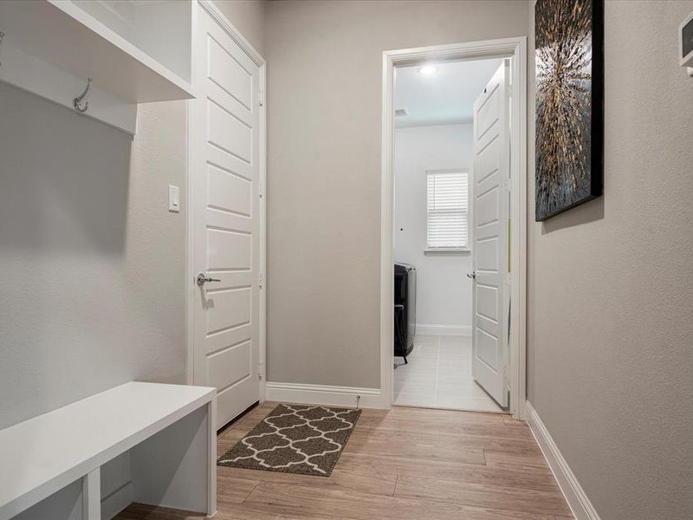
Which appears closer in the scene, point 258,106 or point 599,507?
point 599,507

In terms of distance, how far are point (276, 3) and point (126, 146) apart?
191 cm

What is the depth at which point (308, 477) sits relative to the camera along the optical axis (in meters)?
2.01

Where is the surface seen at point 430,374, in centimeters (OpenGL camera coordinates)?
(71, -98, -384)

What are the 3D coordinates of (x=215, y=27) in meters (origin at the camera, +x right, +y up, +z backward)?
(-0.71, 1.26, -2.44)

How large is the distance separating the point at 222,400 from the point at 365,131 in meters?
1.88

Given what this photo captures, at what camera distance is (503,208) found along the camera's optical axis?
2942 mm

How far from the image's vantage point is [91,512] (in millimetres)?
1132

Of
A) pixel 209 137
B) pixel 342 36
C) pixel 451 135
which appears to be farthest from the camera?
pixel 451 135

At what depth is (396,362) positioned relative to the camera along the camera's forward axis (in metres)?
4.35

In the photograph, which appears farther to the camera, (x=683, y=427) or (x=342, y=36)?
(x=342, y=36)

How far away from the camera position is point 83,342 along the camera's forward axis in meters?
1.56

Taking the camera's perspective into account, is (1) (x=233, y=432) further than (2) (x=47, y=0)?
Yes

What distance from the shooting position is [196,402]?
5.24 ft

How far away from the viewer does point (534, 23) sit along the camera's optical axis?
2.63 meters

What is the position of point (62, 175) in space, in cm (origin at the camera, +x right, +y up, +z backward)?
(-93, 28, -148)

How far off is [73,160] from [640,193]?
174 cm

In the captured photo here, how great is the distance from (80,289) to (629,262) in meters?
1.73

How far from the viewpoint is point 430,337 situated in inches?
225

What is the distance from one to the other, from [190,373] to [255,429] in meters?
0.61

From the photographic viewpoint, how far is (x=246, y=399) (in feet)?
9.25

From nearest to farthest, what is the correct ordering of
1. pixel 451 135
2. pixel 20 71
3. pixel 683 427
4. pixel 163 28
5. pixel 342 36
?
pixel 683 427, pixel 20 71, pixel 163 28, pixel 342 36, pixel 451 135

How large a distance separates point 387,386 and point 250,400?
2.90 feet
